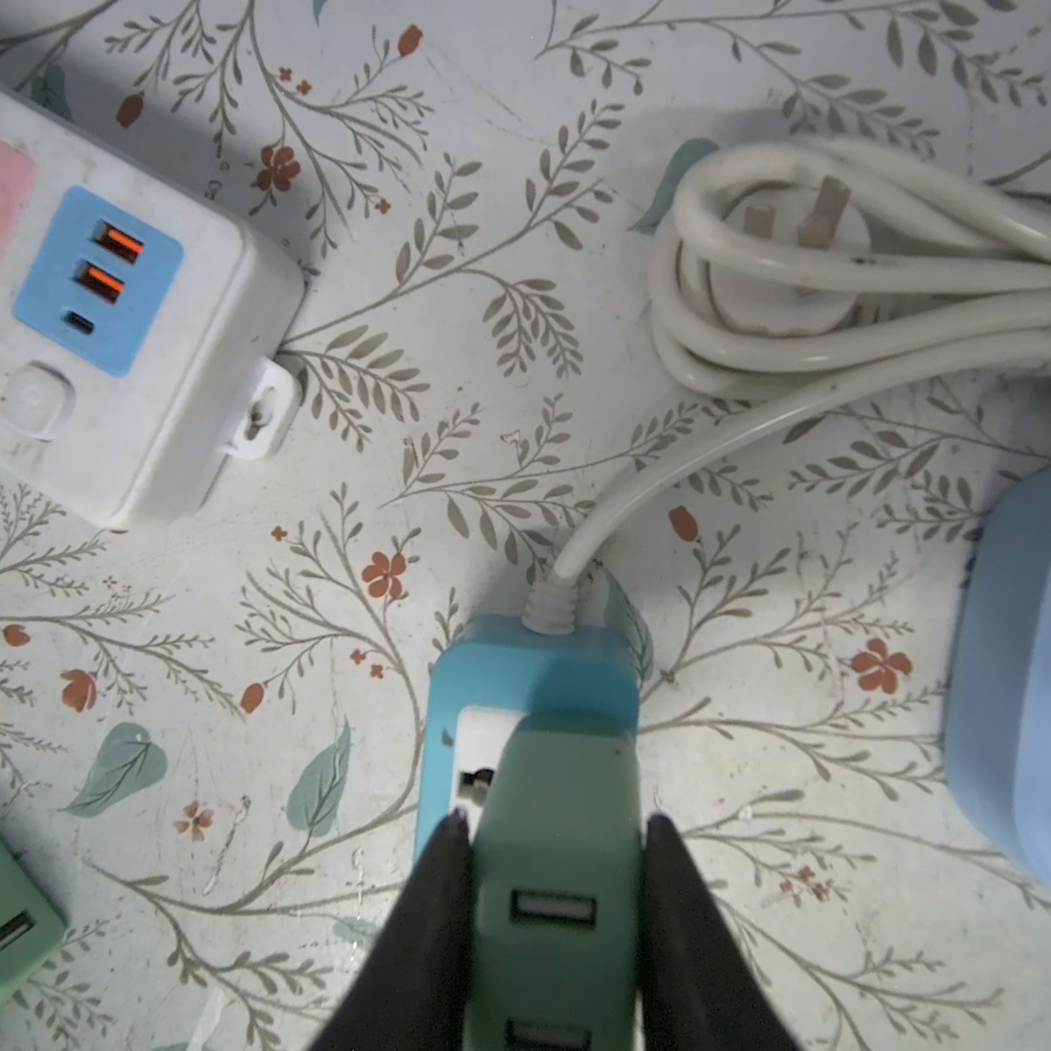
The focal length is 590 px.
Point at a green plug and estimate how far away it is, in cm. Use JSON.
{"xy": [555, 851], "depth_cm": 7.9}
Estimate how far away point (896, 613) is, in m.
0.160
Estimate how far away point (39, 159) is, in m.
0.142
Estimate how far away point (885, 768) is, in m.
0.159
